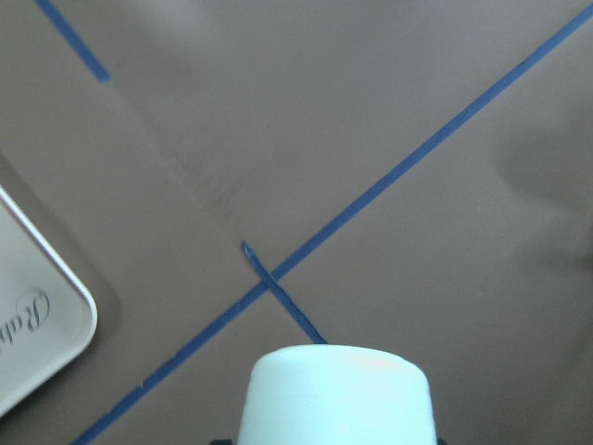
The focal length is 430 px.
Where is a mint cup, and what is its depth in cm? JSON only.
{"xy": [313, 394], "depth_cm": 11.9}
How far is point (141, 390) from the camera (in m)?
0.35
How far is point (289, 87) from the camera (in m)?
0.37
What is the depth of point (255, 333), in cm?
36.4
